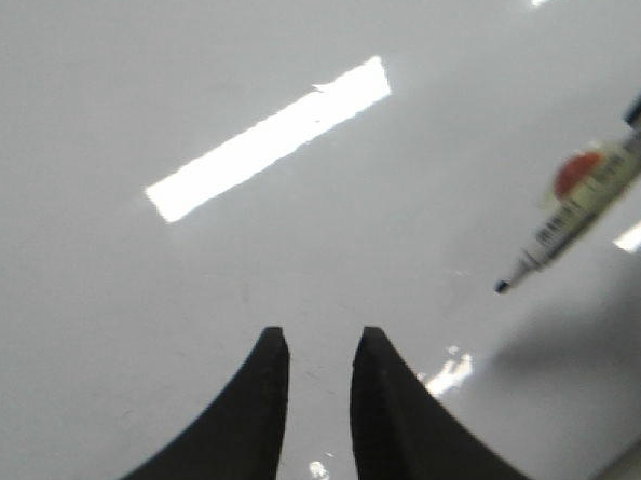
How much distance separates the camera from point 216,329? Answer in centimeters. Just the number. Answer: 28.4
Camera distance of point 109,191? Answer in centimeters. Just the number. Answer: 30.6
which is deeper point 521,78 or point 556,376 Answer: point 521,78
